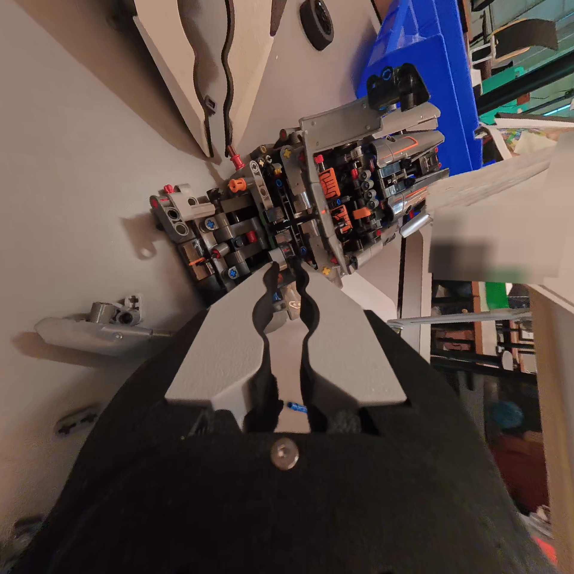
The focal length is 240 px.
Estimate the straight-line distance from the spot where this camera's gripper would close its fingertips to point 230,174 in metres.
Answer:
0.082

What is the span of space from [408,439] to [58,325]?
0.411ft

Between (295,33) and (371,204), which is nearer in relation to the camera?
(371,204)

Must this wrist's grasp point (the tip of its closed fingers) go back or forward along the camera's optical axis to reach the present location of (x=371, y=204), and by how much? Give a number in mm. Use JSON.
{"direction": "forward", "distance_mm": 22}

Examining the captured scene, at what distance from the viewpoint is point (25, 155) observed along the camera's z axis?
4.03 inches

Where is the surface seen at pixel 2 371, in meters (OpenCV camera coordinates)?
(-0.111, 0.033, 0.094)

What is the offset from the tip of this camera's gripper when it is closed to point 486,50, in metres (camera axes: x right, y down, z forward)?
(1.724, -2.022, 1.926)

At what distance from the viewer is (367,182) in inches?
6.64

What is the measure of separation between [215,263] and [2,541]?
0.449 ft

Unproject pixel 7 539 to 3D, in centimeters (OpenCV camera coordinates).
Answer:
(-10.6, 9.6, 9.1)

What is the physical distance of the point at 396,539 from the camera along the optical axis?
3.9cm

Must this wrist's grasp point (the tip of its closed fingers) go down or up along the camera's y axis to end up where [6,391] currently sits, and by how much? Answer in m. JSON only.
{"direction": "down", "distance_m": 0.055}

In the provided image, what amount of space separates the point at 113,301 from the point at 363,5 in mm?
542

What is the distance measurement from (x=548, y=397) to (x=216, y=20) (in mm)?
348

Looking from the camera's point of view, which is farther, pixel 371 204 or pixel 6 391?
pixel 371 204

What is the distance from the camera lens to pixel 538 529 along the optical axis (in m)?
0.149

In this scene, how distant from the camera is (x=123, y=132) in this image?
12.9 cm

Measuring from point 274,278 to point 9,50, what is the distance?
5.80 inches

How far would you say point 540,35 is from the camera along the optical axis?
73.38 inches

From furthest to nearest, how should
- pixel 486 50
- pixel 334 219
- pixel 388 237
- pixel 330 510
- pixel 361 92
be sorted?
pixel 486 50
pixel 361 92
pixel 388 237
pixel 334 219
pixel 330 510

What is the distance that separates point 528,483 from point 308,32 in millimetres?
1290

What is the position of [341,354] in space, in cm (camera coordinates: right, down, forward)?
(1.7, 2.1, 7.6)

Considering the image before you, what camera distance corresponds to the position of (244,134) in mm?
188

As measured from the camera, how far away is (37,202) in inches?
4.09

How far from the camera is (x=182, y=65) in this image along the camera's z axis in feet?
0.400

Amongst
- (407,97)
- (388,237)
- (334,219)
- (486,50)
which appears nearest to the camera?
(407,97)

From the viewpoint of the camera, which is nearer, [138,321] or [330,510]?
[330,510]
